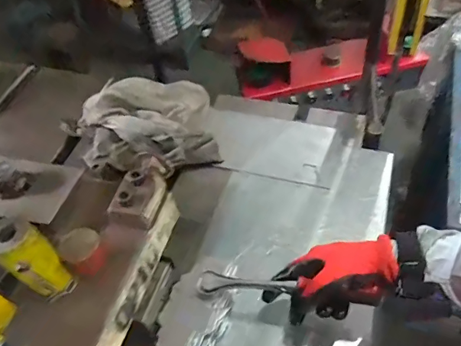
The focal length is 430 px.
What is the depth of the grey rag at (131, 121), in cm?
73.0
